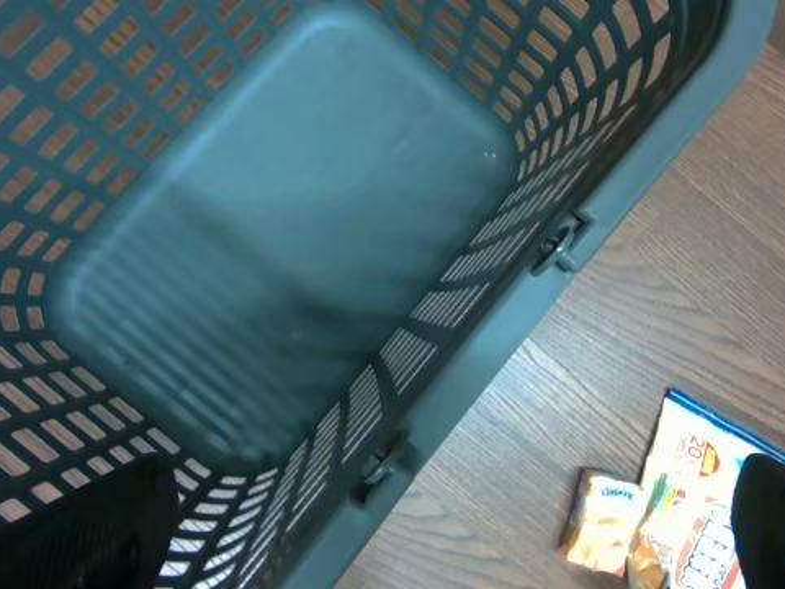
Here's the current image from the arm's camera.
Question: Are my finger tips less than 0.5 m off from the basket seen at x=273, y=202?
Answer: Yep

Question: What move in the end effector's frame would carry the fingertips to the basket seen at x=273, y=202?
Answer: Left 0.143 m; down 0.052 m; forward 0.360 m

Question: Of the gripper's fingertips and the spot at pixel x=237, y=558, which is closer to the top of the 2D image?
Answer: The gripper's fingertips

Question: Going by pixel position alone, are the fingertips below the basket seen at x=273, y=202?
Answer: Yep

